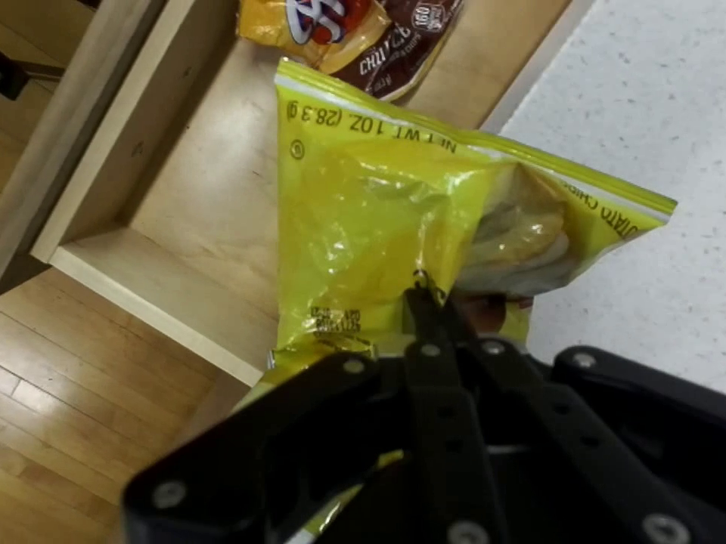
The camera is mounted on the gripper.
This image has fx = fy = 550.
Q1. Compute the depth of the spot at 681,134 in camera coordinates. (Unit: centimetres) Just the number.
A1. 25

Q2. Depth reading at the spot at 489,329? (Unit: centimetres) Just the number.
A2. 18

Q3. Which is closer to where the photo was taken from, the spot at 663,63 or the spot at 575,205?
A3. spot at 575,205

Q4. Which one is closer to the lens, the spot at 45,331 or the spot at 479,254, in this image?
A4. spot at 479,254

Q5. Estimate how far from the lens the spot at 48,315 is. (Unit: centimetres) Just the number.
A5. 121

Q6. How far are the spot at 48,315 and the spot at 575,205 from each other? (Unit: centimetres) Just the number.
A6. 131

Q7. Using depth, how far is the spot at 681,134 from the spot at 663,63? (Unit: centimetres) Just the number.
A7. 3

